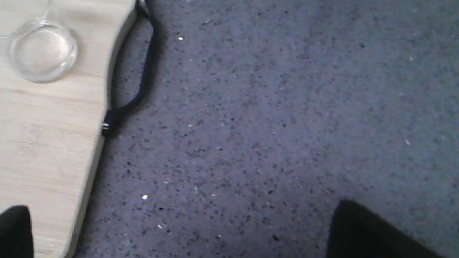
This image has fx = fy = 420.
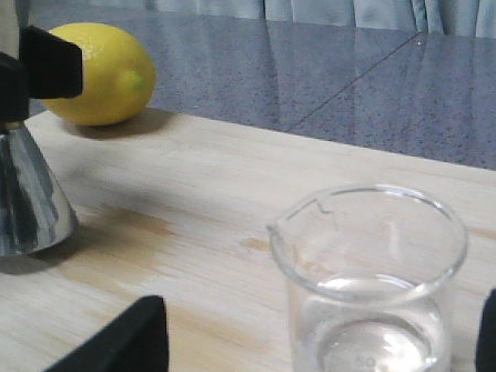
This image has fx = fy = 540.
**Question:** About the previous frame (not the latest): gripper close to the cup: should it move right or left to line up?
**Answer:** Left.

